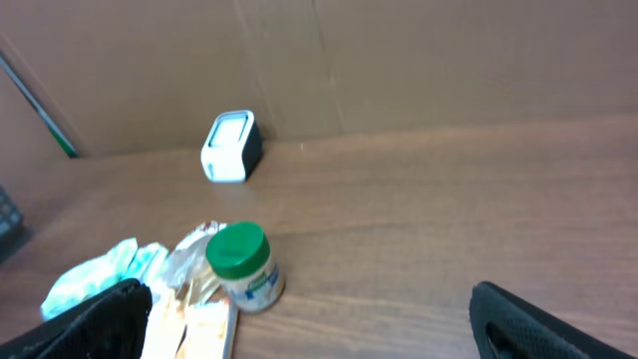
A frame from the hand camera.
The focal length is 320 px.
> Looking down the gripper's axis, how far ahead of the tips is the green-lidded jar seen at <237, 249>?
8.0 in
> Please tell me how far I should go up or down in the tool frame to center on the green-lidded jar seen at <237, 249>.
down by 5.4 in
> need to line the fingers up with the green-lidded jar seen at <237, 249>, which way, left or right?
left
